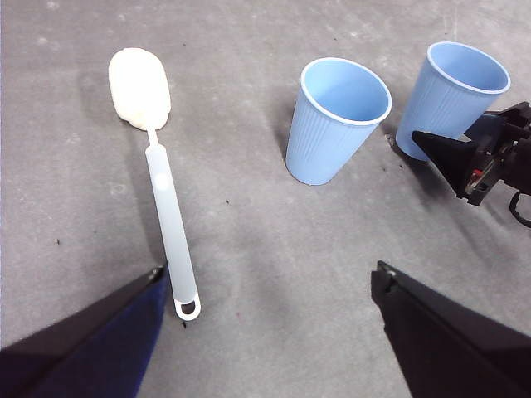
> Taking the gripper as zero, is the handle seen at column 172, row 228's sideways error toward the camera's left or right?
Left.
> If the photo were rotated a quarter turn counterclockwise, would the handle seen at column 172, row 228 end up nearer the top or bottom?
Bottom.
